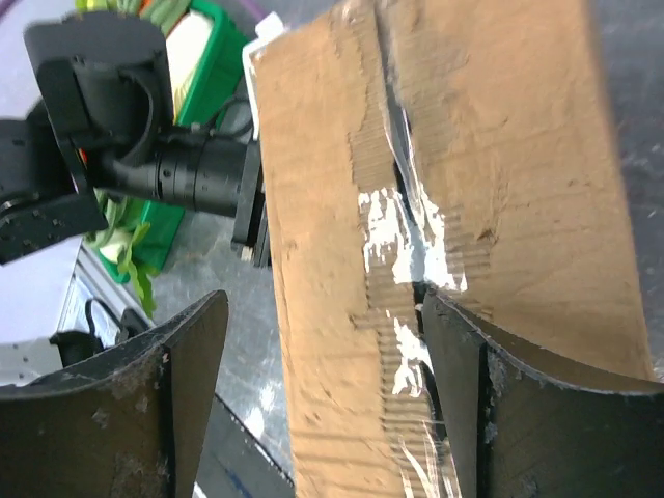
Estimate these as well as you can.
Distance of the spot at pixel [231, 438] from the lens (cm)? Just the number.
48.1

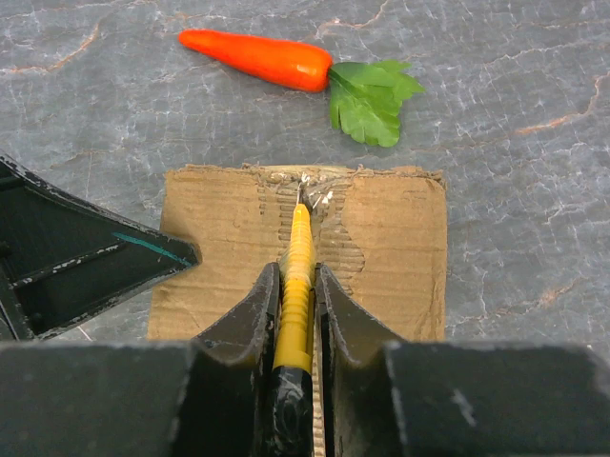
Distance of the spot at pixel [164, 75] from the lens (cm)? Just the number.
41.1

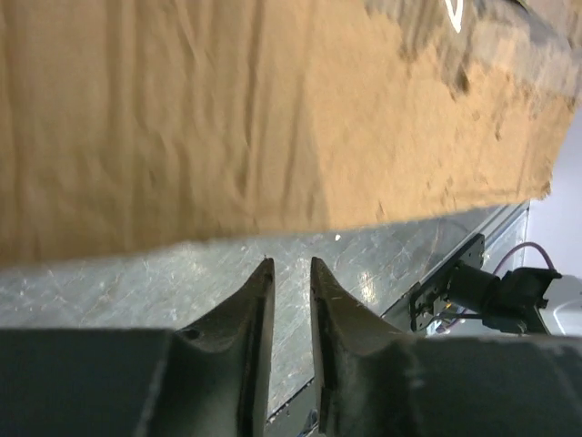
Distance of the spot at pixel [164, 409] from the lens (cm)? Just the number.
3.6

